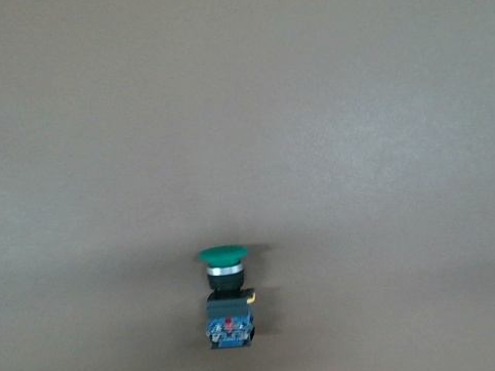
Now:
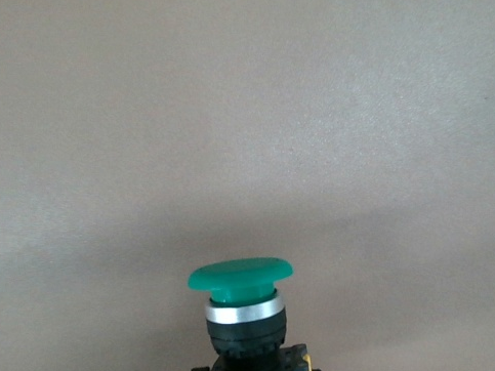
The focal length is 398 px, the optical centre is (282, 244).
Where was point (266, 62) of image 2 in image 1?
[233, 135]
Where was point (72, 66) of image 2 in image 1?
[107, 125]
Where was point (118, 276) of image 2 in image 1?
[120, 265]
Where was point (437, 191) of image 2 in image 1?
[339, 230]
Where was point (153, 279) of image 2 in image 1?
[143, 270]
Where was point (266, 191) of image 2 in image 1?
[225, 218]
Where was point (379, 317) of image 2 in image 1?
[295, 312]
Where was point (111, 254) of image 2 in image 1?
[117, 250]
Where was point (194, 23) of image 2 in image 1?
[188, 106]
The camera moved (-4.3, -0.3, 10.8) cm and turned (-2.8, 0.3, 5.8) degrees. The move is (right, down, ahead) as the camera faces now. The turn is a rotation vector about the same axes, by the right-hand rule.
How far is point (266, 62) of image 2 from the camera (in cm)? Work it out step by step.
Same point in image 1: (233, 135)
Lens distortion: small
Corrected for the turn = (233, 135) rotated by (2.8, -0.3, -5.8) degrees = (218, 119)
Parallax in y = 119 - 62 = 57 px
Pixels from centre = 119 - 244 = -125 px
Depth = (focal length * move down - pixels from centre * move ahead) / parallax = (398 * (-0.3) - (-125) * 10.8) / 57 = (-119.4 - (-1350)) / 57 = 1230.6 / 57 = 21.6 cm
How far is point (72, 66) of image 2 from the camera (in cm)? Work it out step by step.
Same point in image 1: (107, 125)
Lens distortion: small
Corrected for the turn = (107, 125) rotated by (2.8, -0.3, -5.8) degrees = (90, 122)
Parallax in y = 122 - 66 = 56 px
Pixels from centre = 122 - 244 = -122 px
Depth = (focal length * move down - pixels from centre * move ahead) / parallax = (398 * (-0.3) - (-122) * 10.8) / 56 = (-119.4 - (-1317.6)) / 56 = 1198.2 / 56 = 21.4 cm
